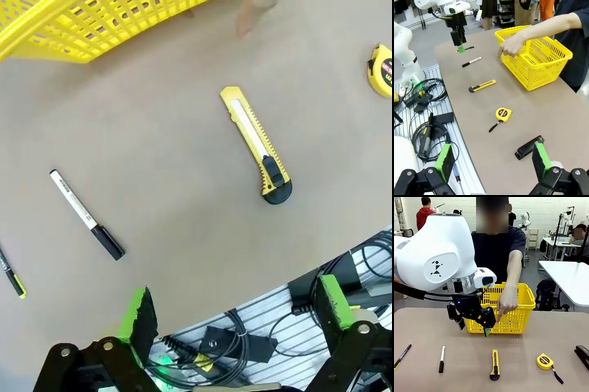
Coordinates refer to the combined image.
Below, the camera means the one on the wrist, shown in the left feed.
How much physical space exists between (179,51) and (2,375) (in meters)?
0.661

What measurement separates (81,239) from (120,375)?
305 mm

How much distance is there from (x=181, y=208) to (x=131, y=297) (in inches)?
5.60

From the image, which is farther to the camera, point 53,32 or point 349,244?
point 349,244

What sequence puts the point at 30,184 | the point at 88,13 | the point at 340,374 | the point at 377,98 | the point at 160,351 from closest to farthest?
1. the point at 340,374
2. the point at 88,13
3. the point at 377,98
4. the point at 30,184
5. the point at 160,351

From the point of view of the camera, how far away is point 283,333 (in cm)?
54.0

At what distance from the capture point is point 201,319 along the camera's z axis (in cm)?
37.8

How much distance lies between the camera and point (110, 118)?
33.0 centimetres

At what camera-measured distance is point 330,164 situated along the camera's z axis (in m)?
0.332

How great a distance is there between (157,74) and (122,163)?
0.364 feet

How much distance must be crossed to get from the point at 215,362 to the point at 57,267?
369mm

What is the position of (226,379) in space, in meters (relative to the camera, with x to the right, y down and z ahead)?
(0.058, 0.376, 0.524)

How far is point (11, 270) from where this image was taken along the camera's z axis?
375 mm

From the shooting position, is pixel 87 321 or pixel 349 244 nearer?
pixel 349 244

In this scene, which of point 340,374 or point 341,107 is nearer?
point 340,374

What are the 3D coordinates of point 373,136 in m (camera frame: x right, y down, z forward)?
(0.224, -0.077, 0.323)

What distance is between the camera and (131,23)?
25.8 centimetres

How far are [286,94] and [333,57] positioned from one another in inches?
3.18

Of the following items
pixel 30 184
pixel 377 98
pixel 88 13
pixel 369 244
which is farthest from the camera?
pixel 369 244

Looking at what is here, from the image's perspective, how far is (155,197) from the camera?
347 mm

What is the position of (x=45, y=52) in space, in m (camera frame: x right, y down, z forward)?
(-0.132, -0.123, 0.212)

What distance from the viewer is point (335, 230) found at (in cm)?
34.8

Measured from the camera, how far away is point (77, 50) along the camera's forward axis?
0.254 meters
